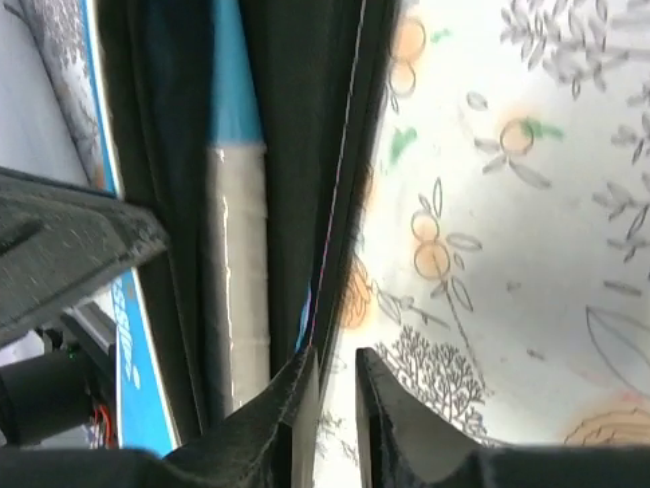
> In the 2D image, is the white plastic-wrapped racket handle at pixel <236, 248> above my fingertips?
Yes.
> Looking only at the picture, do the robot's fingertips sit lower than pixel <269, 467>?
No.
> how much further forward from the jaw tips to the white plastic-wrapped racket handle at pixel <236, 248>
About 3.9 cm along the axis.
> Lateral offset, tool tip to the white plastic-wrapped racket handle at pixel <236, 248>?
3.1 cm to the left, more or less.
